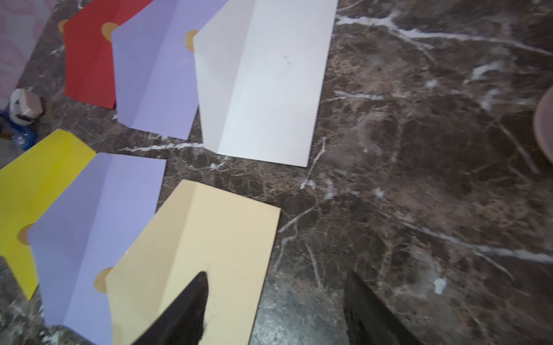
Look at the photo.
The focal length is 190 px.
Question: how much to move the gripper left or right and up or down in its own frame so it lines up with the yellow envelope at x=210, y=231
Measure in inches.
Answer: 2.9 left / 2.5 down

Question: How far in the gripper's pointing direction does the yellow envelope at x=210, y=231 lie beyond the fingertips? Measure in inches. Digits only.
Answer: 4.1

